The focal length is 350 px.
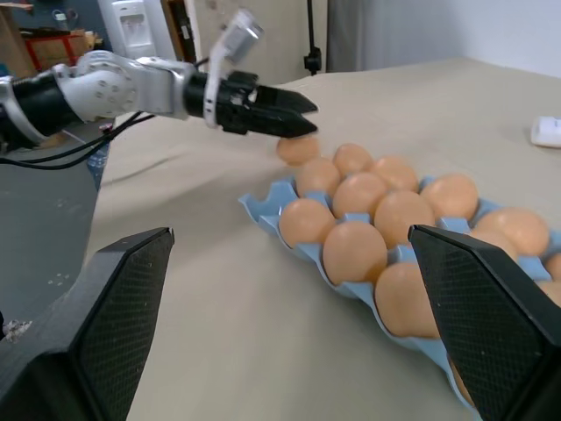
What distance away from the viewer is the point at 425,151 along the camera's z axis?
431mm

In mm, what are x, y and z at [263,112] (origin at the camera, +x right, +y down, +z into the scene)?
(-11, -96, 341)

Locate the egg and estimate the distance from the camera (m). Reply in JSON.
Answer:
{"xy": [299, 149], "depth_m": 0.374}

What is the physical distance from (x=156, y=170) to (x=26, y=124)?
15.0 centimetres

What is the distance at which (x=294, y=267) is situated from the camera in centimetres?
27.9

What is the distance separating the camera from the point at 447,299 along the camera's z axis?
0.272 ft

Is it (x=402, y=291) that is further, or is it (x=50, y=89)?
(x=50, y=89)

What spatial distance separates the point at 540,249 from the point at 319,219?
5.68 inches

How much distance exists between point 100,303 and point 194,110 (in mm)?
325

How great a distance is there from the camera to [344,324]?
0.227 m

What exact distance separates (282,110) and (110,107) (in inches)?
6.77

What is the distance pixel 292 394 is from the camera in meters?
0.189

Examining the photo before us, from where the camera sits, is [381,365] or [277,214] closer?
[381,365]

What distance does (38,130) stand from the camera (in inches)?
13.11

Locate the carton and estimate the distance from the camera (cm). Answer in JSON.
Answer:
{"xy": [263, 205], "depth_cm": 29.7}

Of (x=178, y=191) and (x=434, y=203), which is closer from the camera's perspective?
(x=434, y=203)

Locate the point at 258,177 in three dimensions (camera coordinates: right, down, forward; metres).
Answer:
(-0.019, -0.038, 0.398)

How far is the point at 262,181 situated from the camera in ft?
1.276

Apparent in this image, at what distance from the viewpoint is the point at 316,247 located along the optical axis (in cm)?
24.3
